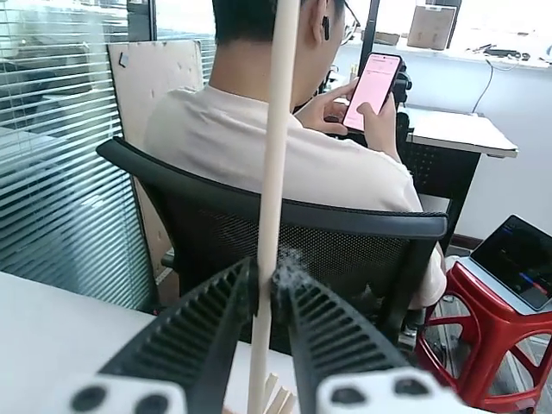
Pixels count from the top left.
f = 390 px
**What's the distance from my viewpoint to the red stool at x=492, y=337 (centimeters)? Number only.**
112.2

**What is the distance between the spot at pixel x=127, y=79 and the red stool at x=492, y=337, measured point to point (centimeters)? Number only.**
122.9

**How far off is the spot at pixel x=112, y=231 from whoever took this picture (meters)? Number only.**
1.134

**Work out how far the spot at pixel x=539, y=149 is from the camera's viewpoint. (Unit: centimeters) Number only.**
192.3

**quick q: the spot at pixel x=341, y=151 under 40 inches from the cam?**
Yep

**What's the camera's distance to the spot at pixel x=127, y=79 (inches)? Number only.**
39.5

